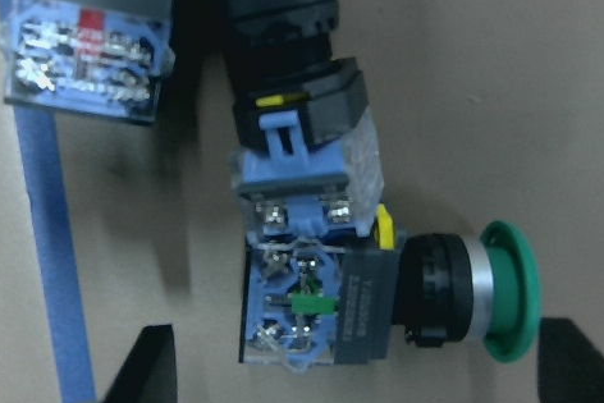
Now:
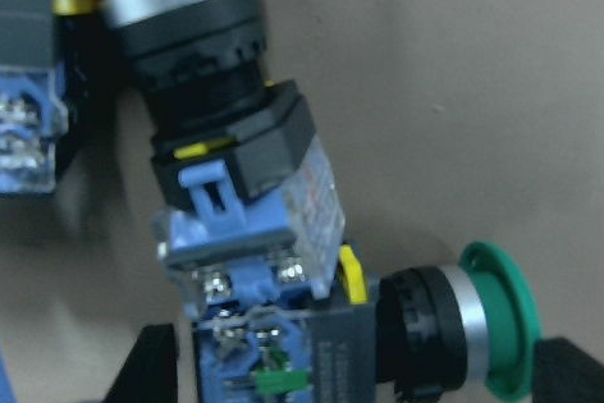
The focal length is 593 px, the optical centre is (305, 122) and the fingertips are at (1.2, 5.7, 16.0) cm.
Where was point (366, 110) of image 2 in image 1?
[412, 93]
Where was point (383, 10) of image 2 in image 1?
[435, 9]
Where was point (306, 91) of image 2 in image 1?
[363, 69]
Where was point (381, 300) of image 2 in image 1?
[405, 254]
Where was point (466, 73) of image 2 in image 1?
[502, 71]
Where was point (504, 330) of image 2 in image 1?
[508, 298]
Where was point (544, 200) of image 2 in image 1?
[559, 192]
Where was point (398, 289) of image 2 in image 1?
[421, 246]
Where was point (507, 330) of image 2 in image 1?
[511, 298]
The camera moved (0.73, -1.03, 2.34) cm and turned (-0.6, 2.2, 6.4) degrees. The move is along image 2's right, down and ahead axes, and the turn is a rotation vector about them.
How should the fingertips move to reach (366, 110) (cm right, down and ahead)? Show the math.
Match in image 1: (412, 93)
Lens distortion: small
Without the rotation = (412, 93) rotated by (0.6, -2.2, -6.4) degrees = (385, 77)
Shift in y = 77 - 110 = -33 px
Pixels from centre = 77 - 122 = -45 px
Depth = (focal length · move down - pixels from centre · move ahead) / shift = (593 · (-1.03) - (-45) · 2.34) / (-33) = (-610.79 - (-105.3)) / (-33) = -505.49 / (-33) = 15.3 cm
Right of the camera = (x - centre x) · depth / focal length = (366 - 305) · 15.3 / 593 = 1.6 cm
Down from the camera = (y - centre y) · depth / focal length = (110 - 122) · 15.3 / 593 = -0.3 cm
Offset = (right, down, depth) - fingertips = (1.6, -0.3, 15.3) - (1.2, 5.7, 16.0) = (0.4, -6.0, -0.7) cm
Between the fingers? no
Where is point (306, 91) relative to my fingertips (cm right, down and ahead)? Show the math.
Match in image 1: (363, 69)
Lens distortion: small
Without the rotation = (363, 69) rotated by (0.6, -2.2, -6.4) degrees = (334, 58)
Shift in y = 58 - 91 = -33 px
Pixels from centre = 58 - 122 = -64 px
Depth = (focal length · move down - pixels from centre · move ahead) / shift = (593 · (-1.03) - (-64) · 2.34) / (-33) = (-610.79 - (-149.76)) / (-33) = -461.03 / (-33) = 14.0 cm
Right of the camera = (x - centre x) · depth / focal length = (306 - 305) · 14.0 / 593 = 0.0 cm
Down from the camera = (y - centre y) · depth / focal length = (91 - 122) · 14.0 / 593 = -0.7 cm
Offset = (right, down, depth) - fingertips = (0.0, -0.7, 14.0) - (1.2, 5.7, 16.0) = (-1.2, -6.4, -2.0) cm
Between the fingers? no
